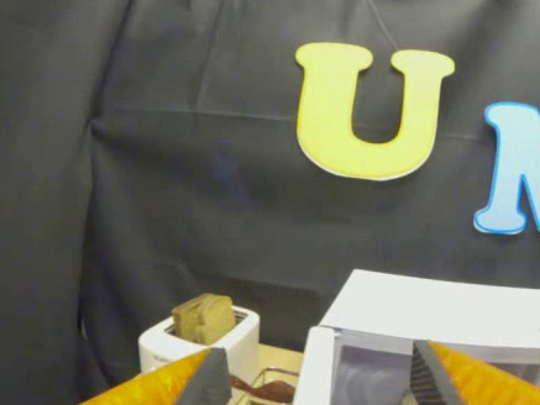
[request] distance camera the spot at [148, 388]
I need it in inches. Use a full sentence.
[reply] Measured from the camera, the spot at [148, 388] is 4.3 inches away.
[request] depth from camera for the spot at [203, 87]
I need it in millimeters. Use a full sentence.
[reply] The z-distance from the camera to the spot at [203, 87] is 895 millimeters.
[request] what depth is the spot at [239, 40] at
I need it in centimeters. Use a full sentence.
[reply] The distance from the camera to the spot at [239, 40] is 89.2 centimeters.
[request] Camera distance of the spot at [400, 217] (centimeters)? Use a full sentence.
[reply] Along the camera's viewing axis, the spot at [400, 217] is 82.2 centimeters out.
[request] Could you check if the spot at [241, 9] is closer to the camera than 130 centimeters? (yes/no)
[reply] yes
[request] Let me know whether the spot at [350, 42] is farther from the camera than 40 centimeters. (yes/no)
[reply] yes
